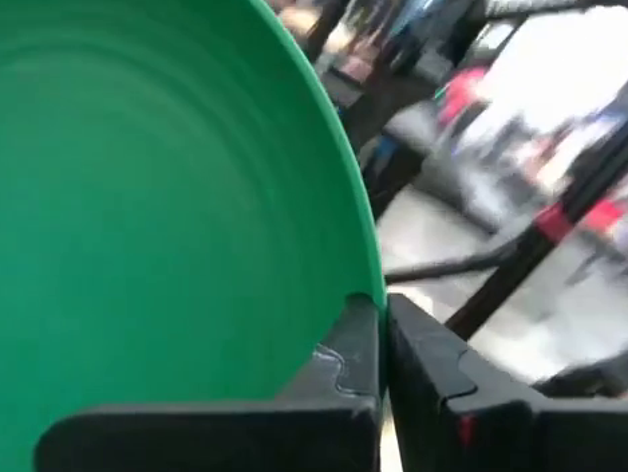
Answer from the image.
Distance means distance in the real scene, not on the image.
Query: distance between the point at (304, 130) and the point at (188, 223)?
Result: 5 centimeters
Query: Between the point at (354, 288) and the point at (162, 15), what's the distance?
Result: 9 centimeters
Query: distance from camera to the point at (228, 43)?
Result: 12 centimeters
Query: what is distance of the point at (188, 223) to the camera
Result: 14 centimeters
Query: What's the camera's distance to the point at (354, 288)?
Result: 12 centimeters
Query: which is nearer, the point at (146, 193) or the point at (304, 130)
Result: the point at (304, 130)
